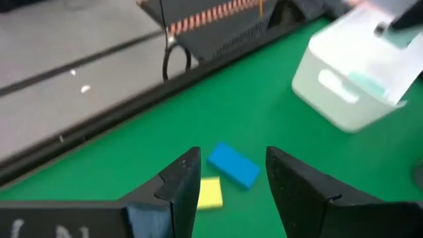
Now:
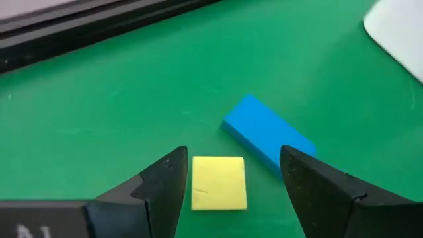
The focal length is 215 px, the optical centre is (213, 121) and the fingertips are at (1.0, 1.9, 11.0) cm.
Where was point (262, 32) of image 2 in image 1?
[228, 99]
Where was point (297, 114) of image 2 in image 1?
[252, 150]
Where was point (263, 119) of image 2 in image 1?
[230, 156]
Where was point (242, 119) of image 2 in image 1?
[217, 157]
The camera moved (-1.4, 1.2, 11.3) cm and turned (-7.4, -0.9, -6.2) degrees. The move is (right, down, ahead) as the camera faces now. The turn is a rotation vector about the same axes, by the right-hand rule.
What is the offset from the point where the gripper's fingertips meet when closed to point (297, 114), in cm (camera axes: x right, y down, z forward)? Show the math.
Same point in image 1: (252, 150)
Lens distortion: small
Without the rotation = (252, 150) rotated by (7.4, 0.9, 6.2) degrees = (253, 126)
Shift in x = 253 − 297 = -44 px
Pixels from centre = 253 − 213 = 40 px
Depth = (focal length × move right − pixels from centre × move ahead) / shift = (215 × (-1.4) − 40 × 11.3) / (-44) = (-301 − 452) / (-44) = -753 / (-44) = 17.1 cm
Right of the camera = (x − centre x) × depth / focal length = (297 − 213) × 17.1 / 215 = 6.7 cm
Down from the camera = (y − centre y) × depth / focal length = (114 − 121) × 17.1 / 215 = -0.6 cm
Offset = (right, down, depth) − fingertips = (6.7, -0.6, 17.1) − (1.0, 1.9, 11.0) = (5.7, -2.5, 6.1) cm
Would closing now pinch that exact spot? no
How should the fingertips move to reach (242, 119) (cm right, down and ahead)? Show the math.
Same point in image 1: (217, 157)
Lens distortion: small
Without the rotation = (217, 157) rotated by (7.4, 0.9, 6.2) degrees = (218, 129)
Shift in x = 218 − 242 = -24 px
Pixels from centre = 218 − 213 = 5 px
Depth = (focal length × move right − pixels from centre × move ahead) / shift = (215 × (-1.4) − 5 × 11.3) / (-24) = (-301 − 56.5) / (-24) = -357.5 / (-24) = 14.9 cm
Right of the camera = (x − centre x) × depth / focal length = (242 − 213) × 14.9 / 215 = 2.0 cm
Down from the camera = (y − centre y) × depth / focal length = (119 − 121) × 14.9 / 215 = -0.1 cm
Offset = (right, down, depth) − fingertips = (2.0, -0.1, 14.9) − (1.0, 1.9, 11.0) = (1.0, -2.0, 3.9) cm
Would closing now pinch that exact spot? no
